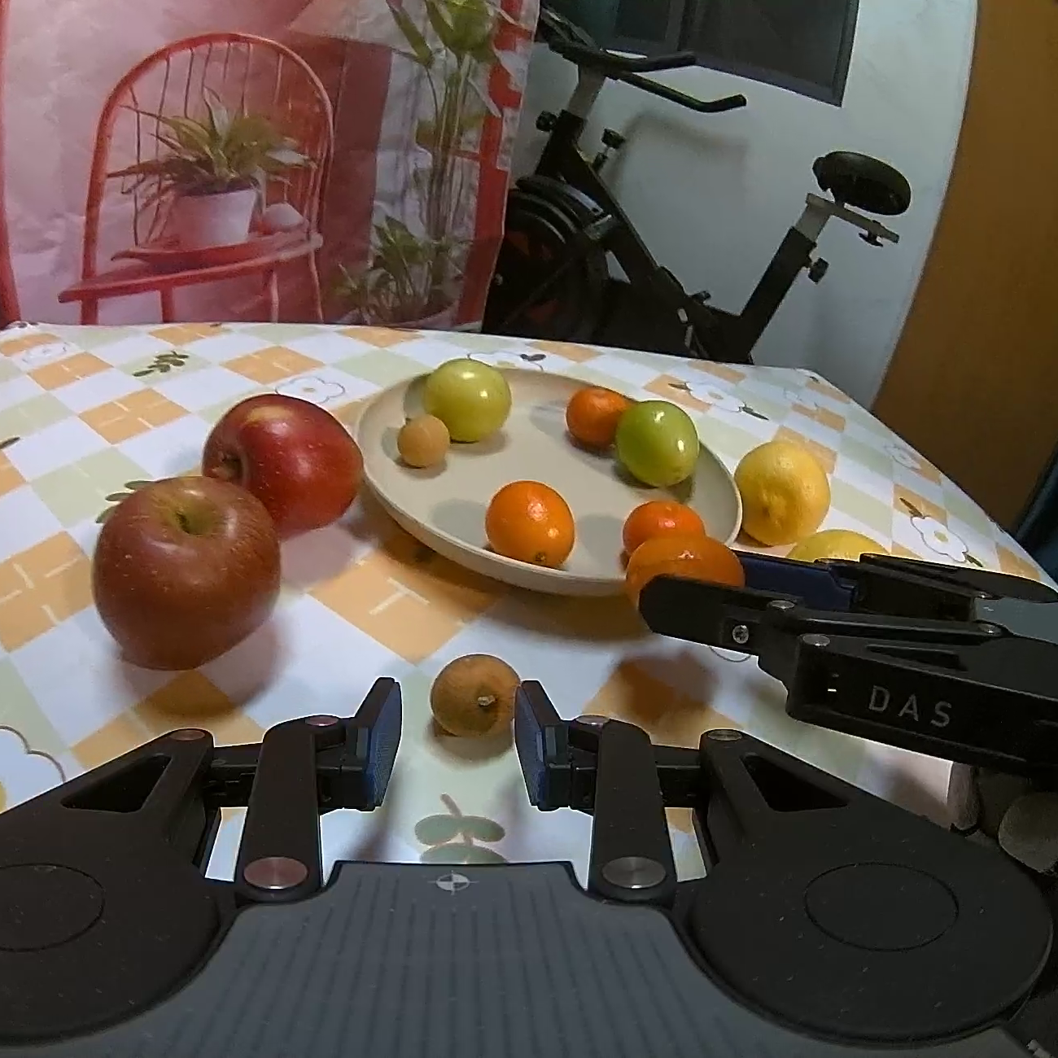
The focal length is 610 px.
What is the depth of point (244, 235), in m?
0.808
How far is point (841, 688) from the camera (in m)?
0.114
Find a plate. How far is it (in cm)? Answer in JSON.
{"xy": [441, 501], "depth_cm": 29.0}
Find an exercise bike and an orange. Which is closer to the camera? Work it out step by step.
Exercise bike: at (554, 288), depth ≈ 134.2 cm
Orange: at (527, 519), depth ≈ 24.0 cm
Compare the depths: 24.0 < 134.2
Closer to the camera: orange
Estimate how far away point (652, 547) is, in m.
0.201
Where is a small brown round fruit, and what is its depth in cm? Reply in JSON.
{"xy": [473, 692], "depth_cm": 16.7}
